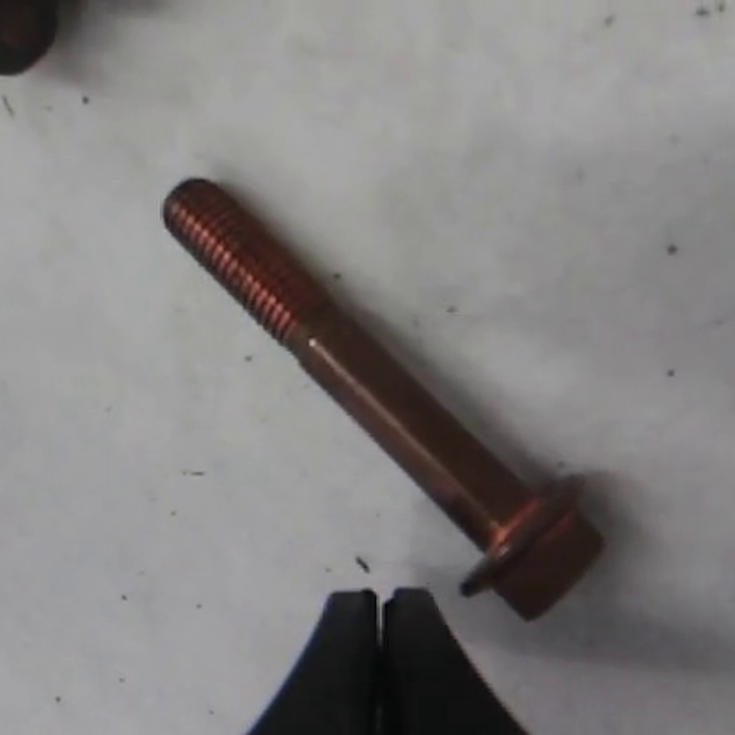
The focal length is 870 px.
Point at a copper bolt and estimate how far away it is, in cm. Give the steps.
Position in the image: (380, 400)
Endpoints: (246, 203), (564, 594)
Apparent size = sqrt((564 - 246)**2 + (594 - 203)**2) = 504 px
Real size ~ 6.7 cm
Distance from the camera = focal length * real size / apparent size = 870 * 6.7 / 504 = 11.6 cm
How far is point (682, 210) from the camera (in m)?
0.096
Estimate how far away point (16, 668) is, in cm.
18.6
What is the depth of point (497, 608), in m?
0.125
